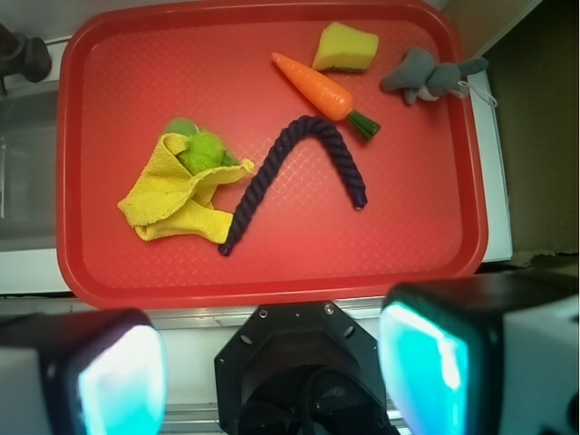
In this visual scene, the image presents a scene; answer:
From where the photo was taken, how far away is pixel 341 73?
29.5 cm

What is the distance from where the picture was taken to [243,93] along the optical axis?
293mm

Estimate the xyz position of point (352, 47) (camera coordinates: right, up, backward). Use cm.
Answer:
(7.2, 16.3, -27.2)

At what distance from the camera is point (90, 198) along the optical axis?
0.941 feet

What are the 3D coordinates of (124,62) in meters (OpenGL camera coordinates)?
(-0.155, 0.163, -0.295)

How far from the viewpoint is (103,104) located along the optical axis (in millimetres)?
292

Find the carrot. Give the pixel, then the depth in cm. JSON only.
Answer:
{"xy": [319, 85], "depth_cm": 27.3}

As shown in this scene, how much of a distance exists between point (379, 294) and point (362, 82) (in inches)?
8.20

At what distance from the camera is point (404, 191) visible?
28.9cm

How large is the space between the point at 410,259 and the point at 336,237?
7.4 centimetres

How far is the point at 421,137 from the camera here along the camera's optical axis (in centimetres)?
29.3

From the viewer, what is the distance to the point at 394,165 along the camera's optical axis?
29.1 centimetres

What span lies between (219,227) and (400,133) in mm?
199

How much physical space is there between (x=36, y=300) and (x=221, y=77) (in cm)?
30.3

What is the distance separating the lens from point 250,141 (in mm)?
290
